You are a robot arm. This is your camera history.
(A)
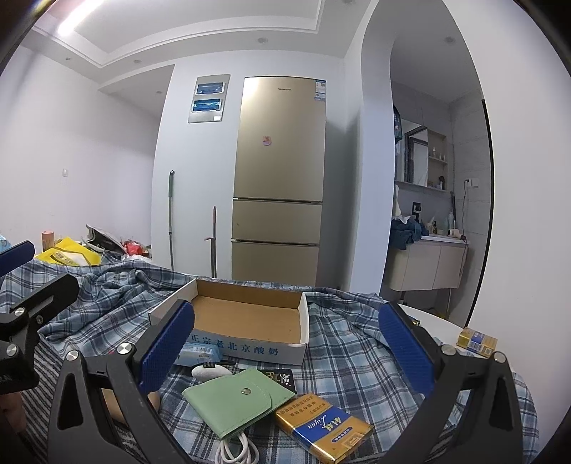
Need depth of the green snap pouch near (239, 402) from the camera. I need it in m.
0.17
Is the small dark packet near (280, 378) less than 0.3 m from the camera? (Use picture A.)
yes
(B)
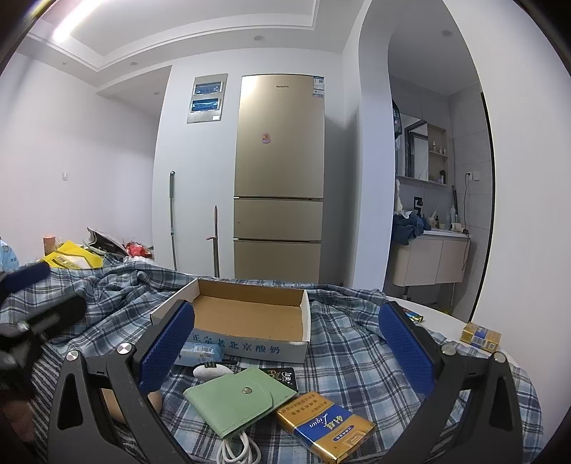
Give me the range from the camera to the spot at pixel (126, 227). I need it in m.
2.69
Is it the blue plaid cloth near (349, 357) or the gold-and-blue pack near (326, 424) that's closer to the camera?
gold-and-blue pack
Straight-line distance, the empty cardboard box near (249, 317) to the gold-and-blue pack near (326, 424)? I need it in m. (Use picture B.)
0.27
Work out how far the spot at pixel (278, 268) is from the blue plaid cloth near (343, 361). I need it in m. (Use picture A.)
1.05
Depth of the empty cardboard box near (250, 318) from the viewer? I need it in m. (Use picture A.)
0.39
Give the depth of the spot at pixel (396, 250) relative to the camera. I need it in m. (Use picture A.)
1.41
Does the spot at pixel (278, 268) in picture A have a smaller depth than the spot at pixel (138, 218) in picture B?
yes
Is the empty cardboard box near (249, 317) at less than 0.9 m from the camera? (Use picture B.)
yes
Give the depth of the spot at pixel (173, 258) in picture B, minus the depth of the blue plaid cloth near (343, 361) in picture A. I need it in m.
1.56
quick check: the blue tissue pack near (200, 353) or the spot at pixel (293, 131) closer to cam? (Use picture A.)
blue tissue pack near (200, 353)
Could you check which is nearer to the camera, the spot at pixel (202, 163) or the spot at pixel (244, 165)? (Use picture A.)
spot at pixel (244, 165)
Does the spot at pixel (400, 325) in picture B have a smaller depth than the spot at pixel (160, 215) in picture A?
yes
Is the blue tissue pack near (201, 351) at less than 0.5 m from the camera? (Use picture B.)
yes
